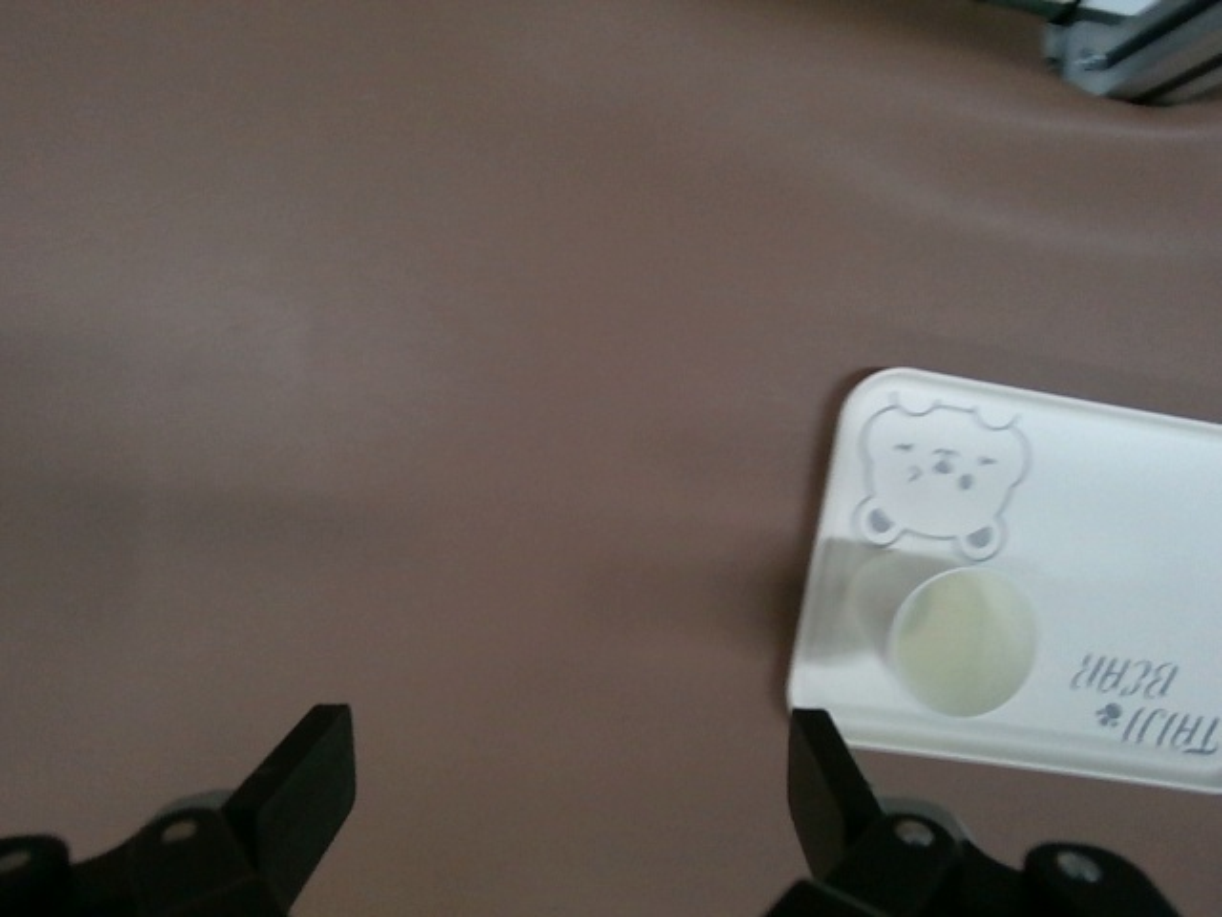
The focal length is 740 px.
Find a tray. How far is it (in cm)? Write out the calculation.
Pixel: (1127, 535)
Edges: (1000, 764), (1048, 395)
Span in the image = sqrt((1048 - 1000)^2 + (764 - 395)^2) = 372 px
Actual span: about 22.5 cm
Depth = focal length * actual span / span in the image = 740 * 22.5 / 372 = 44.8 cm
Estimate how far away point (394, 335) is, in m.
0.41
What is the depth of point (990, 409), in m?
0.43
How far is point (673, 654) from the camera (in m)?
0.43
